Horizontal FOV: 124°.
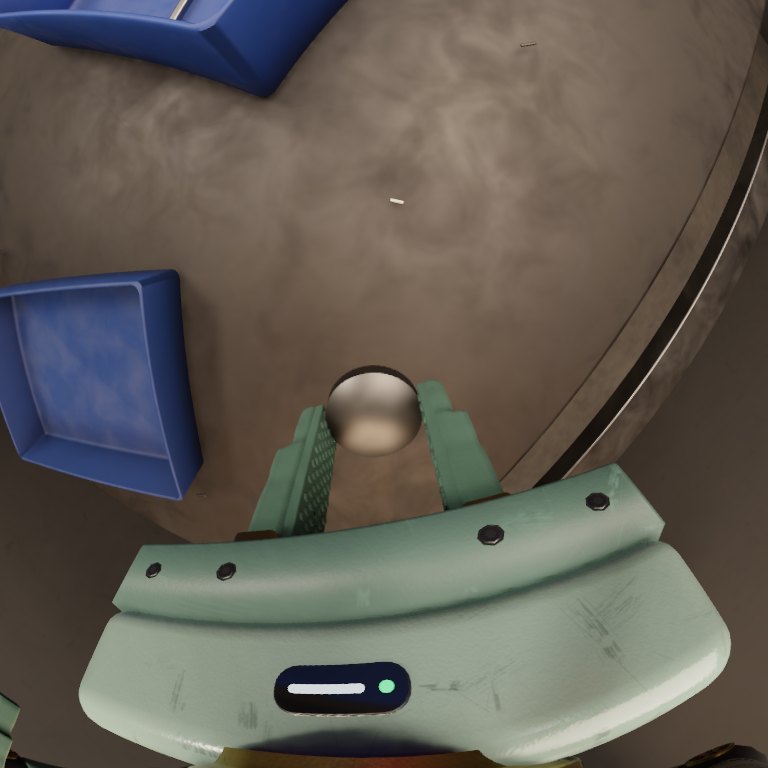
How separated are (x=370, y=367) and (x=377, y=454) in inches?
1.51

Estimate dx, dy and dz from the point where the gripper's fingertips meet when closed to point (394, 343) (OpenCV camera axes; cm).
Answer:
(1.2, -4.6, 13.6)

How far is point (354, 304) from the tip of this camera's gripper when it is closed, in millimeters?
143

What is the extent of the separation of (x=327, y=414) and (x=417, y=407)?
37mm

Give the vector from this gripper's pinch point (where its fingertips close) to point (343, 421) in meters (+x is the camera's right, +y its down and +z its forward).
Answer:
(-0.012, 0.002, -0.011)

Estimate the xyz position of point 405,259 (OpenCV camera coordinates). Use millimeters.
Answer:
(16, -95, 259)

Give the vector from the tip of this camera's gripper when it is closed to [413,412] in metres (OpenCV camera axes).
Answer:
(0.016, -0.001, -0.010)

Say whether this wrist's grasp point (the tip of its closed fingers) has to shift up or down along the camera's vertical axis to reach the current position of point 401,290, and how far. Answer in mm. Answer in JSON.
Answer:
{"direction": "up", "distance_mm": 85}

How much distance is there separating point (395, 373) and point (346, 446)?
0.04m

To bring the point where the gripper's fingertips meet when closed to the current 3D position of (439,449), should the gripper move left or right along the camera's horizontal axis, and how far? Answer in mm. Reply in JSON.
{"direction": "right", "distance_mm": 20}

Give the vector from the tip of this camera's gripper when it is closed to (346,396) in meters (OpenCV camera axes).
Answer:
(-0.011, -0.008, -0.014)

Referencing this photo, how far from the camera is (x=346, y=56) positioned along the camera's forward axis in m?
0.19

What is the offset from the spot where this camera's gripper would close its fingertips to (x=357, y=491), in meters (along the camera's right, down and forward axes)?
(-0.023, 0.097, 0.200)

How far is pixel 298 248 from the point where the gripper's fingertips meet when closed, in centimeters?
16.5

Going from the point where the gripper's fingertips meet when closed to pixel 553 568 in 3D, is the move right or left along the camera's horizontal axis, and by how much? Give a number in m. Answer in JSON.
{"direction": "right", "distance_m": 0.030}

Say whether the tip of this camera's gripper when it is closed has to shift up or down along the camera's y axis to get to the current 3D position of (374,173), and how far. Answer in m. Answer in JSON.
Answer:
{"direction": "up", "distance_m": 0.168}

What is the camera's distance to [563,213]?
9.57 inches

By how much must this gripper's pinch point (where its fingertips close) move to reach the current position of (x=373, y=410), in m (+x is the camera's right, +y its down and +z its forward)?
(0.000, -0.002, -0.014)

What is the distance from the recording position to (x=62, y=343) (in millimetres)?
267

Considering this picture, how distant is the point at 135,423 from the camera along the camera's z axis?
1.012ft
